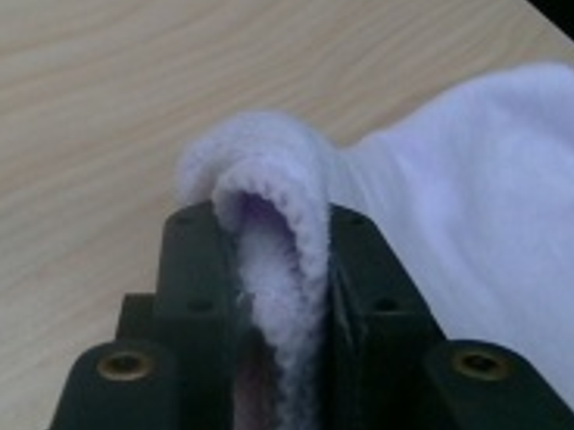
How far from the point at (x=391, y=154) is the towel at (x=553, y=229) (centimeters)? ~8 cm.
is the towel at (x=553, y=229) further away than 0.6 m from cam No.
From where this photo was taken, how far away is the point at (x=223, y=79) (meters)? ~0.28 m.
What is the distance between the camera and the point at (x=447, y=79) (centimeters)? ~38 cm.
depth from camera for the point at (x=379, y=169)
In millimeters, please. ~292 mm.
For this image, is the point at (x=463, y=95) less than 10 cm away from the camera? No.
